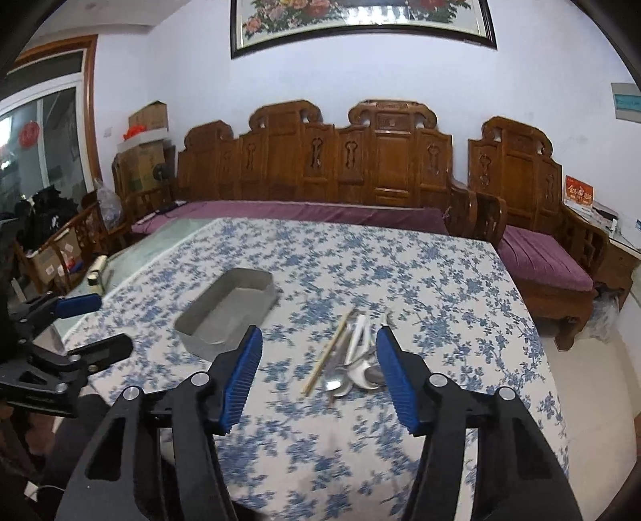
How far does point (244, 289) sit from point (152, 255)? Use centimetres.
48.5 centimetres
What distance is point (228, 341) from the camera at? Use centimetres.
35.4 centimetres
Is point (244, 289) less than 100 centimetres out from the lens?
yep
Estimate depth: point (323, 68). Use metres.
1.167 metres
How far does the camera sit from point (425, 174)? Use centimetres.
123.8 centimetres
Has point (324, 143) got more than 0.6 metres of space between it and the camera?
yep
